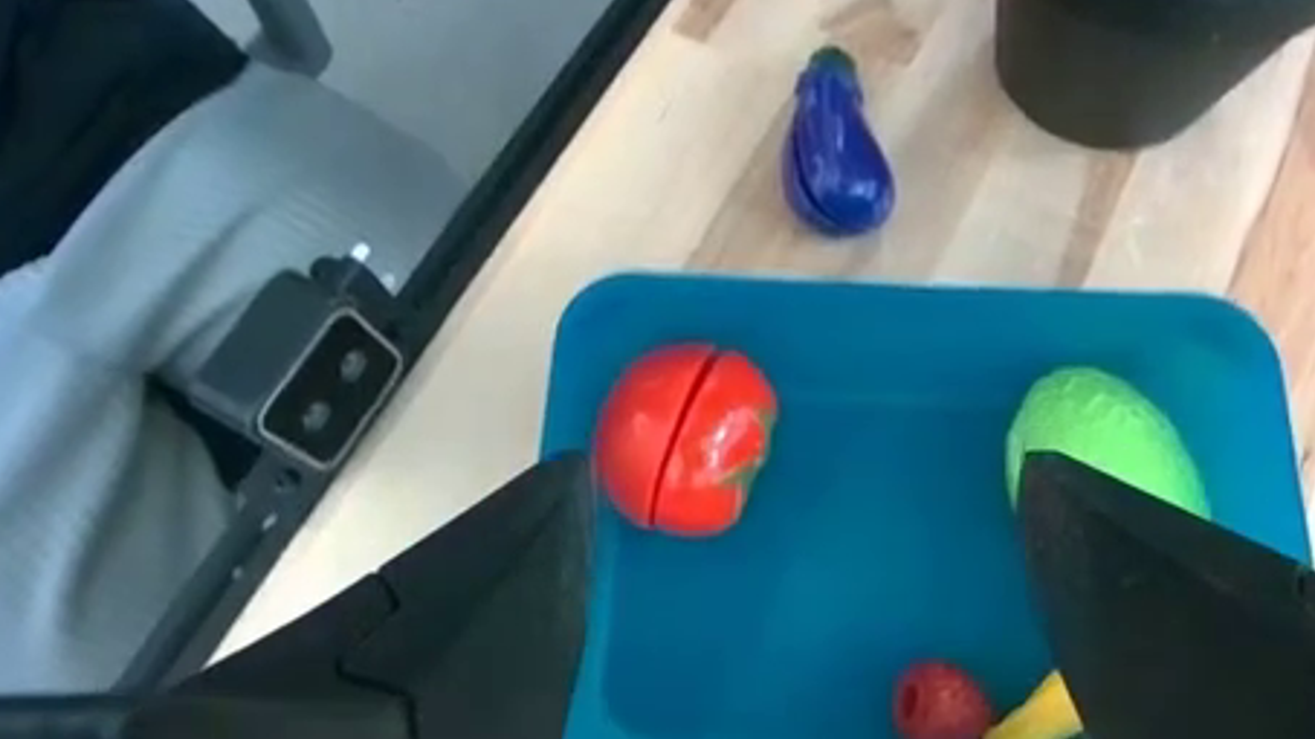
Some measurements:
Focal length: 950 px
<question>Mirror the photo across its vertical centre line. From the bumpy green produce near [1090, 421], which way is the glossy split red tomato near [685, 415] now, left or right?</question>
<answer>right</answer>
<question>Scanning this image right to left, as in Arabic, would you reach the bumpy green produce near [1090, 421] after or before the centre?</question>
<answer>before</answer>
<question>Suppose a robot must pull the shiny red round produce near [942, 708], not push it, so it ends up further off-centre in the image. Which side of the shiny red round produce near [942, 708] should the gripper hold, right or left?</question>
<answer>right</answer>
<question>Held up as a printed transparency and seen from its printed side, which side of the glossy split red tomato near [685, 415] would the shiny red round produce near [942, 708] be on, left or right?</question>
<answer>right</answer>
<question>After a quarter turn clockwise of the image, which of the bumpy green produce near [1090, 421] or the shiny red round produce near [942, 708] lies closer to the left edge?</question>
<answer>the shiny red round produce</answer>
